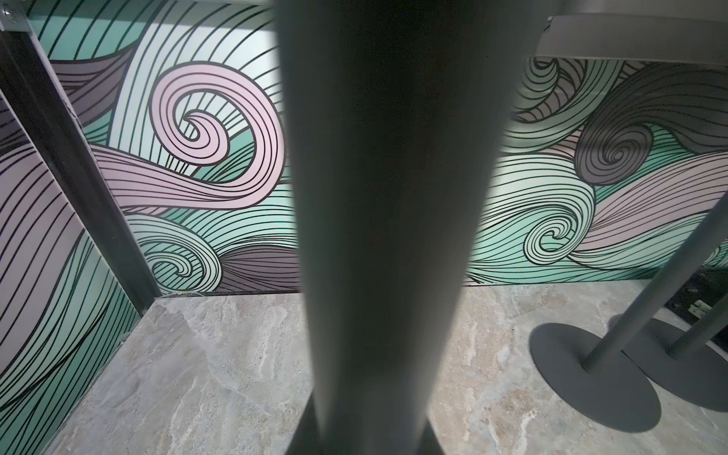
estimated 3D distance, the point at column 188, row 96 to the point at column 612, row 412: 0.631 meters.
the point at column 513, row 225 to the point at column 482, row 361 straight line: 0.222 meters.
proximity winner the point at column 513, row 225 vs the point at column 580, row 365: The point at column 580, row 365.
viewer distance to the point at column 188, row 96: 0.313 meters.
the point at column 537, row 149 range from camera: 0.380 meters.
